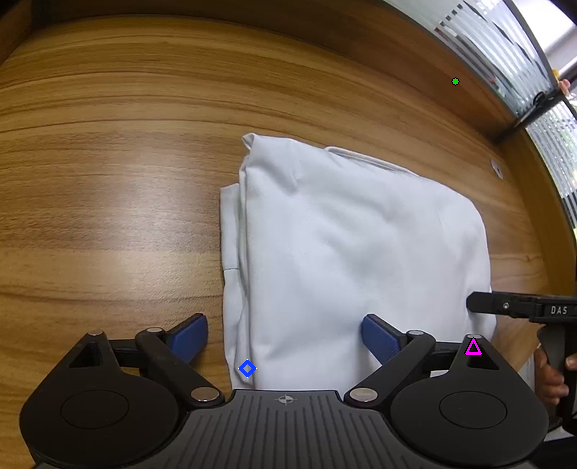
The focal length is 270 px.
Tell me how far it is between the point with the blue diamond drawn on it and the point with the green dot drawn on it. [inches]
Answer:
22.9 inches
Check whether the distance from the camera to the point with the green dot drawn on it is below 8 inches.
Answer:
nope
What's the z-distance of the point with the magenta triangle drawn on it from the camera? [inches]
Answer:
2.9 inches
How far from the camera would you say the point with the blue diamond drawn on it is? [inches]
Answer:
5.0 inches
